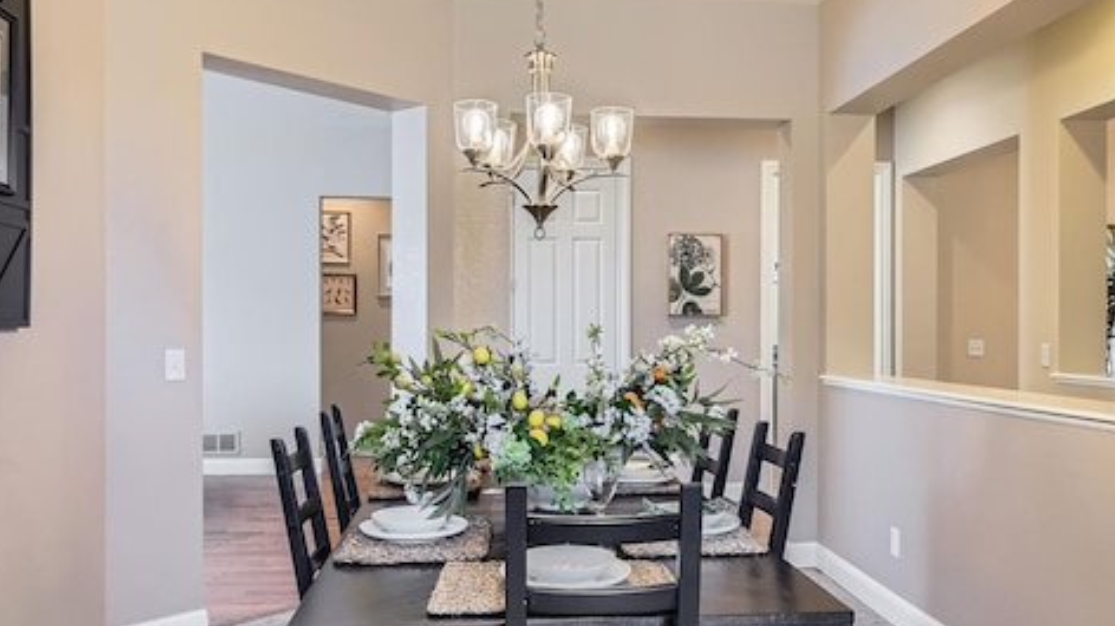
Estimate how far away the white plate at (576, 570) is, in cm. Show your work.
Opposite edges: (523, 563), (630, 567)
Actual size ≈ 21.1 cm
Size in pixels = sqrt((630 - 523)^2 + (567 - 563)^2) = 107 px
Focal length ≈ 900 px
Distance = focal length * actual size / size in pixels = 900 * 21.1 / 107 = 177.5 cm
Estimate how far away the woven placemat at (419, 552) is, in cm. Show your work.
Opposite edges: (334, 549), (492, 541)
Actual size ≈ 36.6 cm
Size in pixels = sqrt((492 - 334)^2 + (549 - 541)^2) = 158 px
Distance = focal length * actual size / size in pixels = 900 * 36.6 / 158 = 208.5 cm
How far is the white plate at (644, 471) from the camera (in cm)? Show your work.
Opposite edges: (618, 475), (672, 477)
Actual size ≈ 17.5 cm
Size in pixels = sqrt((672 - 618)^2 + (477 - 475)^2) = 54 px
Distance = focal length * actual size / size in pixels = 900 * 17.5 / 54 = 291.7 cm
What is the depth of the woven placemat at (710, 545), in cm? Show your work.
Opposite edges: (621, 547), (766, 541)
Actual size ≈ 33.9 cm
Size in pixels = sqrt((766 - 621)^2 + (547 - 541)^2) = 145 px
Distance = focal length * actual size / size in pixels = 900 * 33.9 / 145 = 210.4 cm
